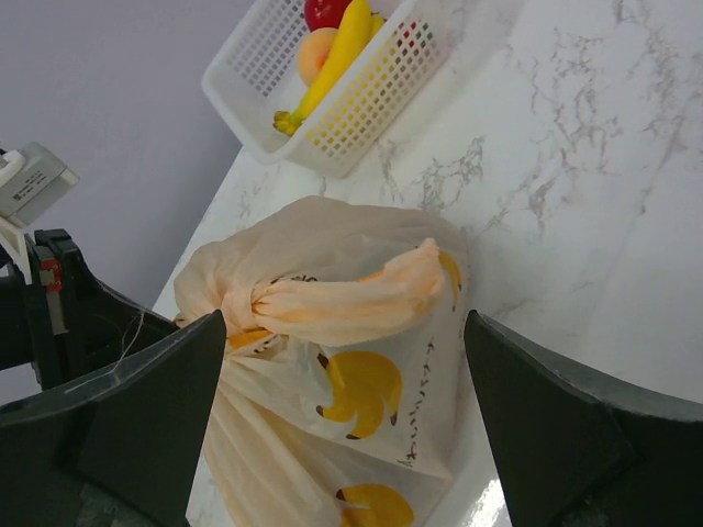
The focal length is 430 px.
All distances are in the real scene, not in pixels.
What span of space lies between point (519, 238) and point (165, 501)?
310 millimetres

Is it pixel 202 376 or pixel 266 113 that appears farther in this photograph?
pixel 266 113

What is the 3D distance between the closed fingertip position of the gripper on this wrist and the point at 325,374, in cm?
7.2

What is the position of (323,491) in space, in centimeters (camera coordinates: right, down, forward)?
(-1.6, 13.6, 25.5)

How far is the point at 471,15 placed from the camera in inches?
18.99

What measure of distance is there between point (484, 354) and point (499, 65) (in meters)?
0.388

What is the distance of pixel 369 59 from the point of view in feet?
1.287

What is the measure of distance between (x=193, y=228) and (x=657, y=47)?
68.3 cm

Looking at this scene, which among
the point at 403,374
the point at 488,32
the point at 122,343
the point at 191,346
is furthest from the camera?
the point at 488,32

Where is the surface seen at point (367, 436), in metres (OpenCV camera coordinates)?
(0.010, 0.092, 0.230)

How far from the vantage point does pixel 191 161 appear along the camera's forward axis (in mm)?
730

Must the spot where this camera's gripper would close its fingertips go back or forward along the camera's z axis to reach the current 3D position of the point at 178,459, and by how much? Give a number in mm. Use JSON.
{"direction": "back", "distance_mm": 40}

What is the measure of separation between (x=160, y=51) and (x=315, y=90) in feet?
1.081

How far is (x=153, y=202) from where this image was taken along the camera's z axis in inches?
27.90

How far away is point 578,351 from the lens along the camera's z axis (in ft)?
0.934

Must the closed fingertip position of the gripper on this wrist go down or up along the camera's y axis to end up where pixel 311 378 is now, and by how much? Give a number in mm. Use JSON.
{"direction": "down", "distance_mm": 35}

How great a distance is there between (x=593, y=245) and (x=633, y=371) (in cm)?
9.1

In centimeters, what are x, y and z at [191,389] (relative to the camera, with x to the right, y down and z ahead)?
(-4.3, 3.4, 11.8)

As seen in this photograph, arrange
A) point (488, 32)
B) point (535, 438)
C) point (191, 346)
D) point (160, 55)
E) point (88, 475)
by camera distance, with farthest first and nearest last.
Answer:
1. point (160, 55)
2. point (488, 32)
3. point (191, 346)
4. point (535, 438)
5. point (88, 475)

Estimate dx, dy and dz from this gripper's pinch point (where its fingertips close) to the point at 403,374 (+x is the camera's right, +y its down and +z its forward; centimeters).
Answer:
(3.2, 4.0, 8.7)

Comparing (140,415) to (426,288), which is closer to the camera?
(140,415)

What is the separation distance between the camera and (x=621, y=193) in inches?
12.06

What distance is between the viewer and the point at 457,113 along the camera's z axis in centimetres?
43.8

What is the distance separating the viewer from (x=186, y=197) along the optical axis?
2.432 ft

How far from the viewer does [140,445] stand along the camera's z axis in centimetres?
9.0

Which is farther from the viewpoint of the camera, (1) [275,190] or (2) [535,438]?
(1) [275,190]

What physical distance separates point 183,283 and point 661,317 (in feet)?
0.978
